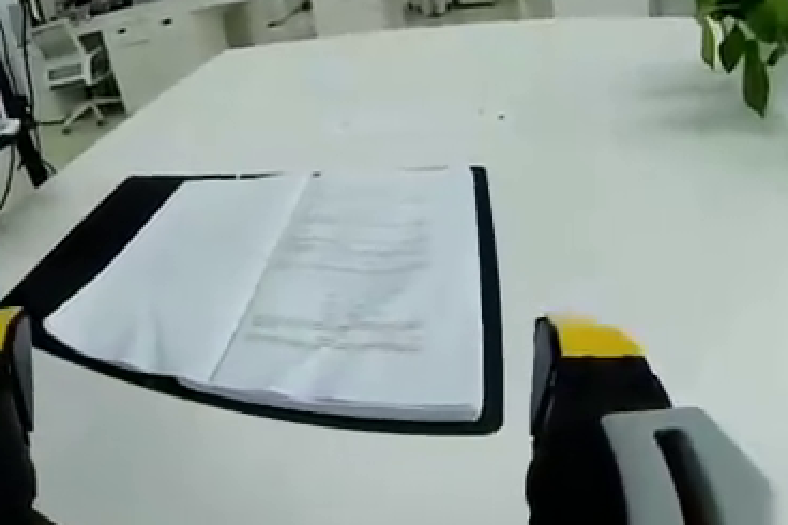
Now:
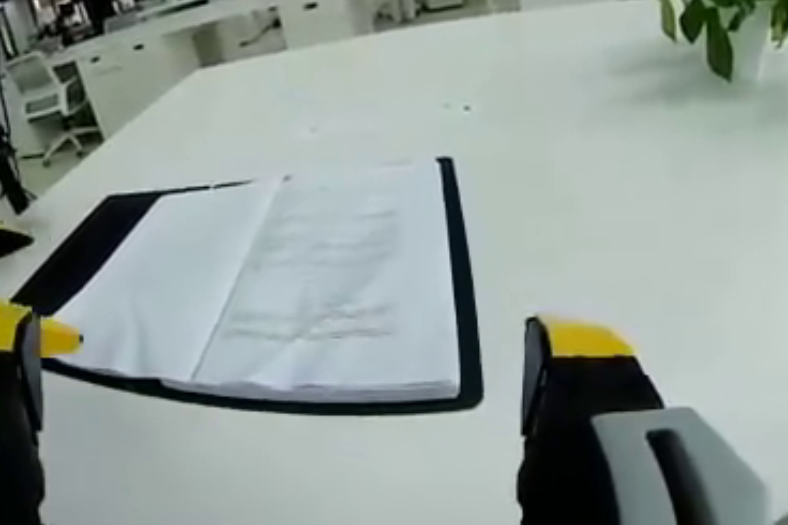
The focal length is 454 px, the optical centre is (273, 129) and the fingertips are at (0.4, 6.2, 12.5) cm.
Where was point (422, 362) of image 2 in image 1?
[447, 382]
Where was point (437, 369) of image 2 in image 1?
[461, 391]
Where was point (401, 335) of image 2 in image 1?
[427, 352]
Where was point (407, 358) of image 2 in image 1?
[432, 377]
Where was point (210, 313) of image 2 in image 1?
[232, 312]
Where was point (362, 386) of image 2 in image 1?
[386, 403]
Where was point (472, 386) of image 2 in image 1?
[493, 411]
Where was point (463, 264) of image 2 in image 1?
[492, 282]
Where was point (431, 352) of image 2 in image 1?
[456, 372]
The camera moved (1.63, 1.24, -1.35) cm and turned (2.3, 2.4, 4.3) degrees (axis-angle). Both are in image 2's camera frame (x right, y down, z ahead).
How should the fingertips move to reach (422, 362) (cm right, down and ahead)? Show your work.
In image 1: (447, 382)
Lens distortion: too large to triangulate
Depth: about 24.9 cm
Right of the camera: about 9.4 cm
Down from the camera: about 14.8 cm
From the fingertips = (right, down, depth) - fingertips = (9.4, 14.8, 24.9) - (0.4, 6.2, 12.5) = (9.0, 8.6, 12.4) cm
Would the fingertips close on that exact spot? no
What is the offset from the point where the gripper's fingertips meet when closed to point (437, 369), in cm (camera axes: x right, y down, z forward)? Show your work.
In image 1: (461, 391)
Lens distortion: too large to triangulate
Depth: about 23.9 cm
Right of the camera: about 10.1 cm
Down from the camera: about 14.9 cm
From the fingertips = (right, down, depth) - fingertips = (10.1, 14.9, 23.9) - (0.4, 6.2, 12.5) = (9.7, 8.7, 11.4) cm
Would the fingertips close on that exact spot? no
